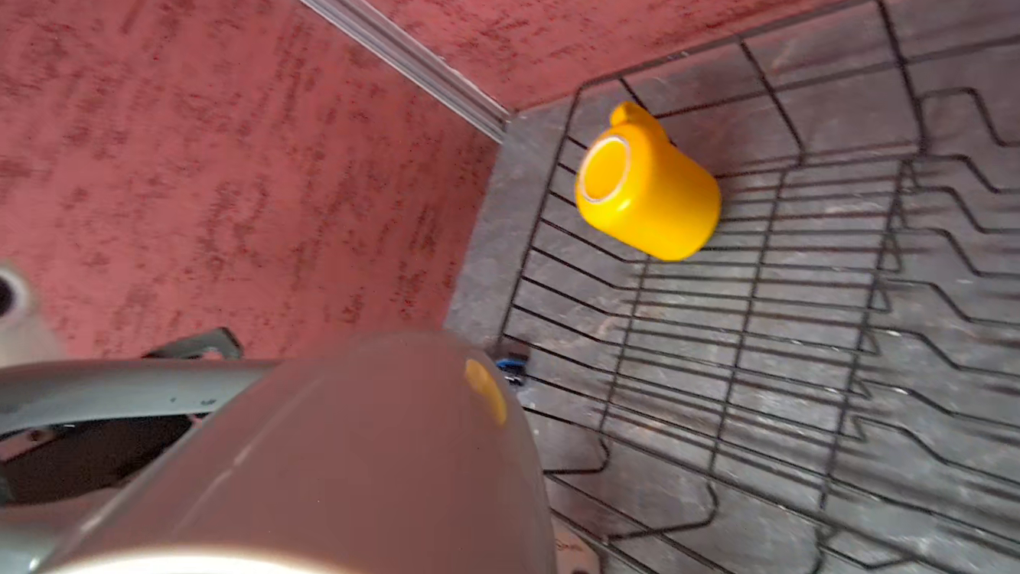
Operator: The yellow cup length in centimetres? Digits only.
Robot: 11.8
